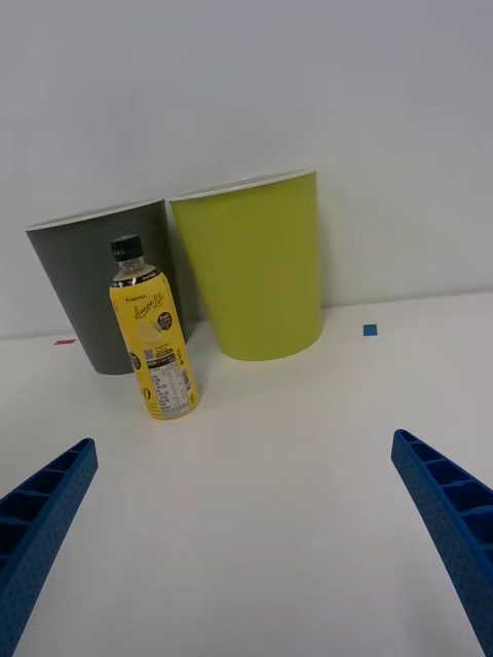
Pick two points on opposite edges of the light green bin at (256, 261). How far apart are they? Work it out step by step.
Real size ≈ 16.4 cm
Edge pixels: (198, 282), (318, 257)
Size in the image = √((318 - 198)² + (282 - 257)²) = 123 px
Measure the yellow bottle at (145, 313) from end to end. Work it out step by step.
Real size ≈ 20.6 cm
Edge pixels: (122, 237), (178, 416)
Size in the image = √((178 - 122)² + (416 - 237)²) = 188 px
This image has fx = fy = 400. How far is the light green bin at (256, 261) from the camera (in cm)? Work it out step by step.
Depth = focal length × real size / size in the image = 400 × 16.4 / 123 = 53.3 cm
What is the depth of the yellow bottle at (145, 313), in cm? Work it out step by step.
Depth = focal length × real size / size in the image = 400 × 20.6 / 188 = 43.8 cm
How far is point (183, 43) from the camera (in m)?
0.559
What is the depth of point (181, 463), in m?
0.393
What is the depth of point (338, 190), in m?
0.612
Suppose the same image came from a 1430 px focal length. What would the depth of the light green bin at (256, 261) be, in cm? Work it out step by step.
Depth = focal length × real size / size in the image = 1430 × 16.4 / 123 = 190.7 cm
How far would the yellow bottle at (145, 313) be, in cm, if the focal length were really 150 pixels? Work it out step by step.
Depth = focal length × real size / size in the image = 150 × 20.6 / 188 = 16.4 cm
